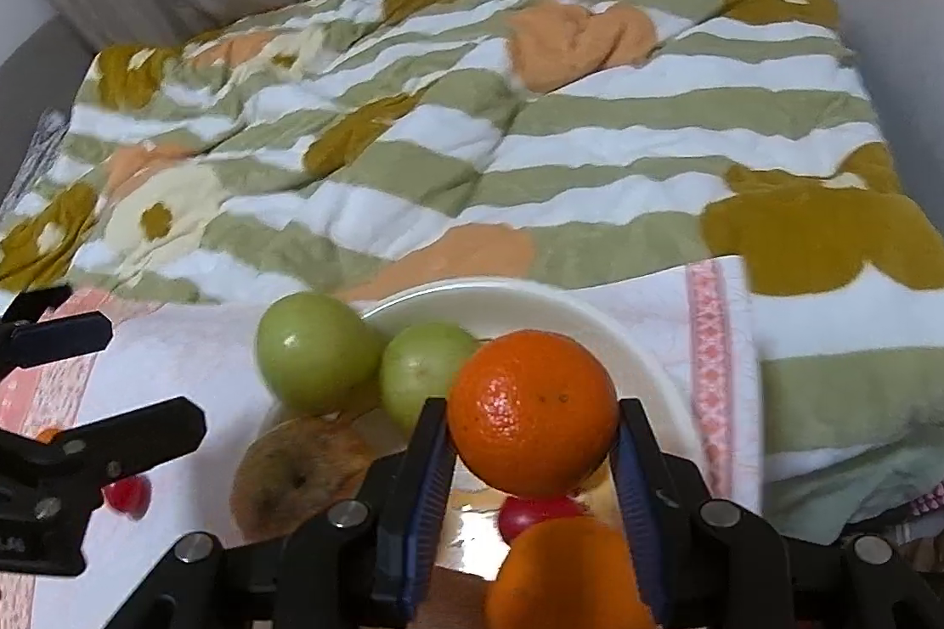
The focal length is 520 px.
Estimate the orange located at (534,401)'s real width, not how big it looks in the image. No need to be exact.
About 4 centimetres, judging by the image.
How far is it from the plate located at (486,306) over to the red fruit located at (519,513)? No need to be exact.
Straight line: 10 centimetres.
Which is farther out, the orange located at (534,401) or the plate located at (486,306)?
The plate is the farther one.
